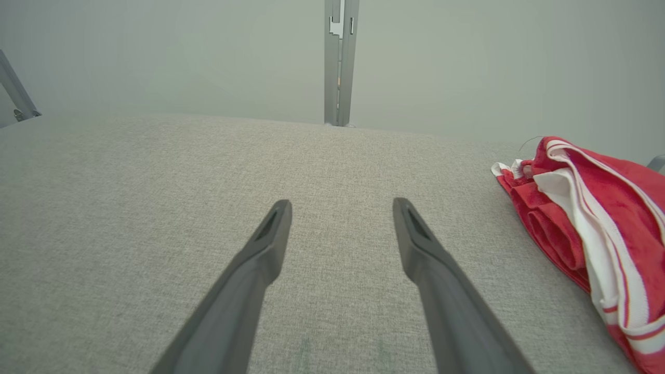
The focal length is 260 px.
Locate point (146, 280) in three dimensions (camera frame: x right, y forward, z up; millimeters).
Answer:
(-139, 187, -70)

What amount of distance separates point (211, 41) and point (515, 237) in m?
0.766

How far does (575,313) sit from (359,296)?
0.526 feet

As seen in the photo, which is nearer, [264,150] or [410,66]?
[264,150]

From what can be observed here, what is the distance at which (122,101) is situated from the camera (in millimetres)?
770

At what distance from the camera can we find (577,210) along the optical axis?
192 mm

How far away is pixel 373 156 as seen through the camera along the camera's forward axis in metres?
0.338

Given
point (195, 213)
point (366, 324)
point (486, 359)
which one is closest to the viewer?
point (486, 359)

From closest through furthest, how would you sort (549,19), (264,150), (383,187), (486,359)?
1. (486,359)
2. (383,187)
3. (264,150)
4. (549,19)

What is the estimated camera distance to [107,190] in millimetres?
262

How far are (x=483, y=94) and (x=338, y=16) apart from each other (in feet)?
1.373

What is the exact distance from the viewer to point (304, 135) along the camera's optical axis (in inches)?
15.28

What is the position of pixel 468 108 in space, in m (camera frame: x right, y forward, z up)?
(0.368, 0.685, 0.211)

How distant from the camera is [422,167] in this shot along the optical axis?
1.065 ft

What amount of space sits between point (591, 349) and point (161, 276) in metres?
0.308

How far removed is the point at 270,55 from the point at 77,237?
59.2 cm

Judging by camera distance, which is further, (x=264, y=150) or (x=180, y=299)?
(x=264, y=150)

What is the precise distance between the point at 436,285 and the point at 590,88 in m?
0.887

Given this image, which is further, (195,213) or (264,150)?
(264,150)

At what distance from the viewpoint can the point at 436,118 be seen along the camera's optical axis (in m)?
0.710

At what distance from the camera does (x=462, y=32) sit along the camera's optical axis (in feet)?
1.938

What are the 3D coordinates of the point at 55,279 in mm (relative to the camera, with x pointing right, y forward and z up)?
(-212, 184, -71)

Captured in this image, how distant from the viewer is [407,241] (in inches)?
3.35
